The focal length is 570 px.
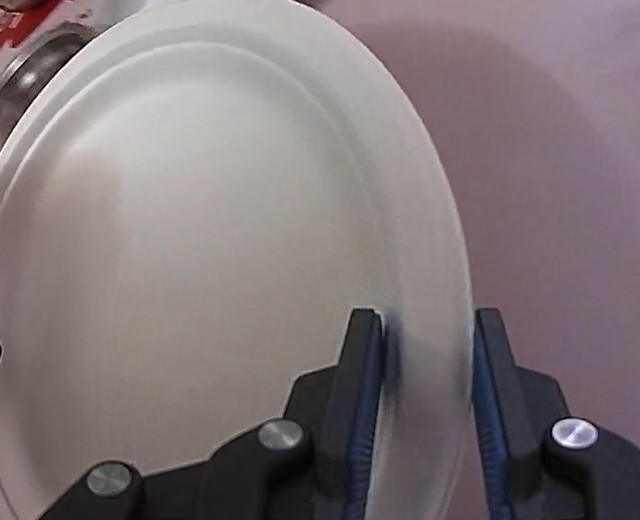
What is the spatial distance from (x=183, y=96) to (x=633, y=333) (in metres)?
0.169

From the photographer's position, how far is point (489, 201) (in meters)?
0.203

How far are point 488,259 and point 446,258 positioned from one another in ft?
0.288

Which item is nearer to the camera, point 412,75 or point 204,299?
point 204,299

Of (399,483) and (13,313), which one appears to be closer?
(399,483)

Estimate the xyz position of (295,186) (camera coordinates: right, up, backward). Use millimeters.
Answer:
(-7, 20, -156)

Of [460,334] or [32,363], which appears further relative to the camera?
[32,363]

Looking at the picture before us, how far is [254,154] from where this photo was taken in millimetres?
165

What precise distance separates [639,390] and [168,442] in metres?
0.152

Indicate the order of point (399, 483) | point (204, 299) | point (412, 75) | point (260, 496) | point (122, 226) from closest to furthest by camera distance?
point (260, 496) → point (399, 483) → point (204, 299) → point (122, 226) → point (412, 75)

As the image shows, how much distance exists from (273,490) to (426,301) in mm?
55

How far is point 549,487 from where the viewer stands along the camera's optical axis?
2.83 inches

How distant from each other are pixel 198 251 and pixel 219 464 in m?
0.107

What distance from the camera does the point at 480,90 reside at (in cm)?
21.9

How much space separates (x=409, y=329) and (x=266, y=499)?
0.178ft

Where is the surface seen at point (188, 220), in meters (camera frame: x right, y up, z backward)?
(-0.043, 0.012, -0.179)

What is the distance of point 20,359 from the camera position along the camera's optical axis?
0.691 ft

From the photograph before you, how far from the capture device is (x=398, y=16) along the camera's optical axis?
253 millimetres

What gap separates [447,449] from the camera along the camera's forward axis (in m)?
0.108

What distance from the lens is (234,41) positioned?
162mm

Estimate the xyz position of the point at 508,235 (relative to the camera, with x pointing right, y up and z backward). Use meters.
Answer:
(0.067, 0.008, -0.196)

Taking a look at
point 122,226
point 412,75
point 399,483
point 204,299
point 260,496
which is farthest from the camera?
point 412,75

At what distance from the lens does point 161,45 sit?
180 mm
